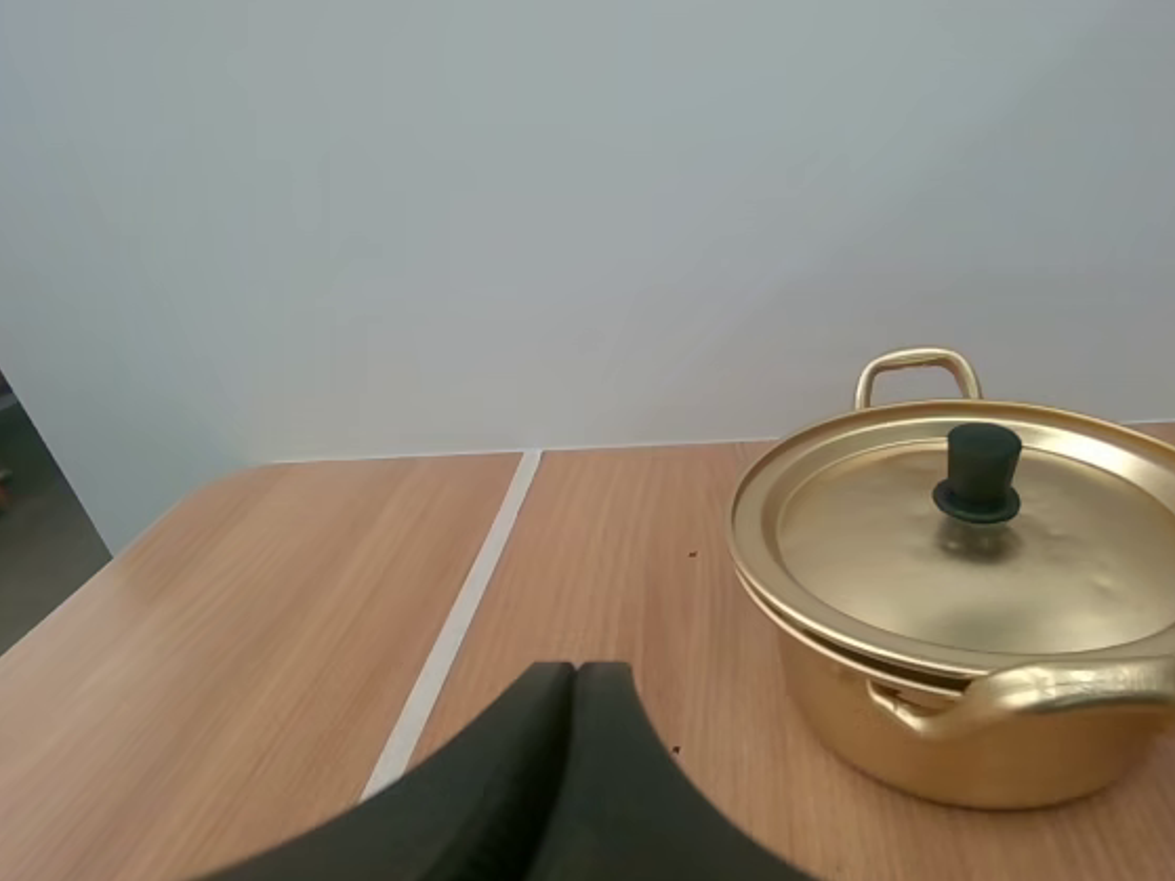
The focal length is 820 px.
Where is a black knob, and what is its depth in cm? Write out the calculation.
Location: (976, 493)
Edges: (975, 522), (979, 424)
Span in the image = √((979 - 975)² + (522 - 424)²) = 98 px
Physical span ≈ 3.2 cm
Depth = focal length · physical span / span in the image = 820 · 3.2 / 98 = 26.8 cm
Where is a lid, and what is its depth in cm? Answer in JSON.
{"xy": [984, 547], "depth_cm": 25.3}
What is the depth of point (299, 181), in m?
0.439
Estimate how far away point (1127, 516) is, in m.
0.270
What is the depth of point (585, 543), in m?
0.416
